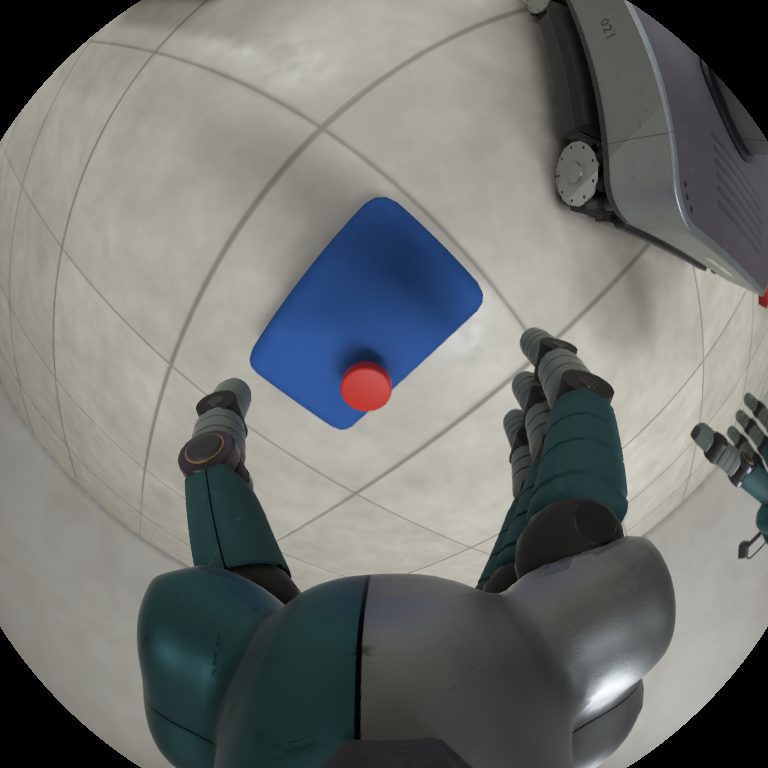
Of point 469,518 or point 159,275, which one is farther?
point 469,518

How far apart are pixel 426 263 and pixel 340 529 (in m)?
0.857

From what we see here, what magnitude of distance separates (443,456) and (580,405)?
60.1 centimetres

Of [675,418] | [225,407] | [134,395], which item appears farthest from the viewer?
[675,418]

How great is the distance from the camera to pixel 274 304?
464 mm

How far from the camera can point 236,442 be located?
0.138 metres

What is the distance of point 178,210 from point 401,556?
129.3 centimetres

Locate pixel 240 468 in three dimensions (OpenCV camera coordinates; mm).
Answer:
(-75, 44, 125)

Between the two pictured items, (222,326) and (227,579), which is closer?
(227,579)

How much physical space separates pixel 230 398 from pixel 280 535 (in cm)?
96.7

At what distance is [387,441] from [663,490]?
1756 millimetres

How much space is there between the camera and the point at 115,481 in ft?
2.723

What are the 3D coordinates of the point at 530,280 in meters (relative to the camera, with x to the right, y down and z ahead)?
(0.275, -0.194, 0.438)

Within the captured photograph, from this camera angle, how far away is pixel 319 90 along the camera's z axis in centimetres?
26.0

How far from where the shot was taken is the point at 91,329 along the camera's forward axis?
1.494 feet

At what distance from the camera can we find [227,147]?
302 millimetres

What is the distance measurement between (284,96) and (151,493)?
141.5 cm

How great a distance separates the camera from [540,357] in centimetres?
15.2

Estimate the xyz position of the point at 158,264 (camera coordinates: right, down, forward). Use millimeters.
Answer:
(-477, -253, 401)

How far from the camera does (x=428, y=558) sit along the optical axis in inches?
38.47

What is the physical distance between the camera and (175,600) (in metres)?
0.033

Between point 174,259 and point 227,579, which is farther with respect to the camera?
point 174,259

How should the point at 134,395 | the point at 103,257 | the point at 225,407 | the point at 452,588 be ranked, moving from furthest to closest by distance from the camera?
the point at 134,395, the point at 103,257, the point at 225,407, the point at 452,588
